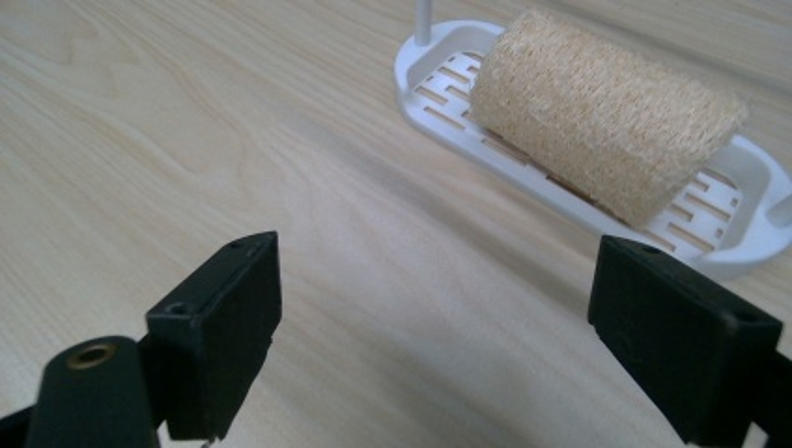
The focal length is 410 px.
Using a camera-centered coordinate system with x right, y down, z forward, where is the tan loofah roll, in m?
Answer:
(0.071, -0.032, 0.129)
